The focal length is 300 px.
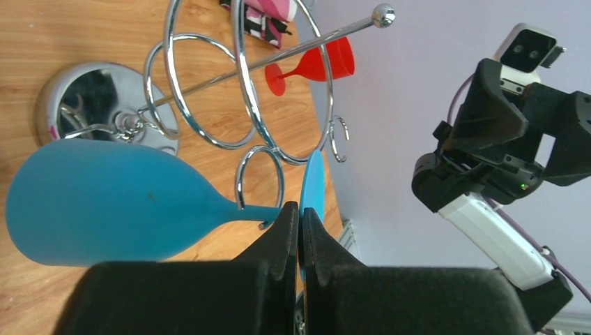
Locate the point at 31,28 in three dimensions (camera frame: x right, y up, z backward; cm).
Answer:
(-25.0, 13.1, -27.7)

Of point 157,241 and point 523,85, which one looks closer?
point 157,241

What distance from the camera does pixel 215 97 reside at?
1.581ft

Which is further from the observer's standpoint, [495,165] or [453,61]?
[453,61]

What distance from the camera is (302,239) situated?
10.4 cm

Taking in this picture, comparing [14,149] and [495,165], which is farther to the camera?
[495,165]

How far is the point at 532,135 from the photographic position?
328mm

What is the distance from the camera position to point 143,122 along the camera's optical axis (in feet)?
1.099

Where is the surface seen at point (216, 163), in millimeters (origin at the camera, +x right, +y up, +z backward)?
(-131, 11, -466)

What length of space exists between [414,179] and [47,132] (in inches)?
17.44

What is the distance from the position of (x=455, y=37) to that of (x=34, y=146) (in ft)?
2.570

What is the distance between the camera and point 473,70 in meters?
0.691

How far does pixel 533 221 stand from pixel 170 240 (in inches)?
33.28

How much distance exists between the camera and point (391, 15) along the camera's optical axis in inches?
7.05

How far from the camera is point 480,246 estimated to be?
0.448 meters

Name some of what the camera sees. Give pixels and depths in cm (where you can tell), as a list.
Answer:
- red glass (313, 66)
- blue bowl (104, 202): 15.5 cm

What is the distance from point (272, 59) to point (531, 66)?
30.2 cm

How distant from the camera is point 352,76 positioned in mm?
811
